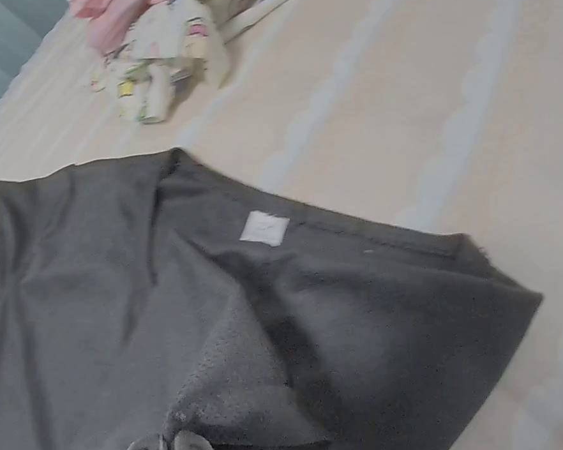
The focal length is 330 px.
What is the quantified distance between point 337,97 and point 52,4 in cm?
156.4

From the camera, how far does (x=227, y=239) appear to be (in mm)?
171

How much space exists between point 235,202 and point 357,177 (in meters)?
0.065

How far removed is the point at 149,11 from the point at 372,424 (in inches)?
12.68

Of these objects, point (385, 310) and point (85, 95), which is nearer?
point (385, 310)

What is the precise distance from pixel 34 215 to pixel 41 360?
163mm

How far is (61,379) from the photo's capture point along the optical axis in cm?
16.4

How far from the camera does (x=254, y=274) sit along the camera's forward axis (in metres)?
0.150

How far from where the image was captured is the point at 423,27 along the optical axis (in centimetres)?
19.2

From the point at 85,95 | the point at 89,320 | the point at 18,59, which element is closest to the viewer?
the point at 89,320

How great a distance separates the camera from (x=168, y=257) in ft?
0.575

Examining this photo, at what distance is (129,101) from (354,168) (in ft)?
0.701

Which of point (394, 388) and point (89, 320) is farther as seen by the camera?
point (89, 320)

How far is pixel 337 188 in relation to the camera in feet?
0.545

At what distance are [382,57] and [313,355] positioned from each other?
0.167 meters

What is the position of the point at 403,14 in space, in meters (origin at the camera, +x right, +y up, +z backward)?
(0.085, 0.132, -0.203)

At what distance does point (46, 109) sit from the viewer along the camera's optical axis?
0.436m

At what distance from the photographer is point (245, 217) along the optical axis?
17.6 cm

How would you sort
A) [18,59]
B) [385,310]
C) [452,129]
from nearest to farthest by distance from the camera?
[385,310]
[452,129]
[18,59]

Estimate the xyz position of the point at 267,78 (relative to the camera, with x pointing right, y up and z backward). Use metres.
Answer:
(-0.005, 0.099, -0.224)

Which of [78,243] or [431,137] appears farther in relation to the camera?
[78,243]

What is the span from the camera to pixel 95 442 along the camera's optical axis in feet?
0.414

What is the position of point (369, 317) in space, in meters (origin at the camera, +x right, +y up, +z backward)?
(0.034, -0.033, -0.126)
